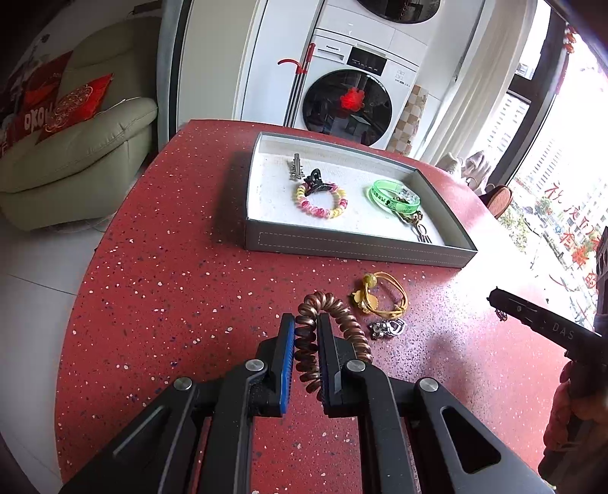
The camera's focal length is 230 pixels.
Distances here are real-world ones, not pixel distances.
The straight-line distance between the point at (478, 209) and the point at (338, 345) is 0.593 m.
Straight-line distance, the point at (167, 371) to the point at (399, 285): 0.213 m.
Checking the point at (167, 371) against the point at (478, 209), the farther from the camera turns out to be the point at (478, 209).
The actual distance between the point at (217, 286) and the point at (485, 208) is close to 0.671 m.
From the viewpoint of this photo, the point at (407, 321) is 0.202 m away.
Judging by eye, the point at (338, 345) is 0.091 m from the camera.
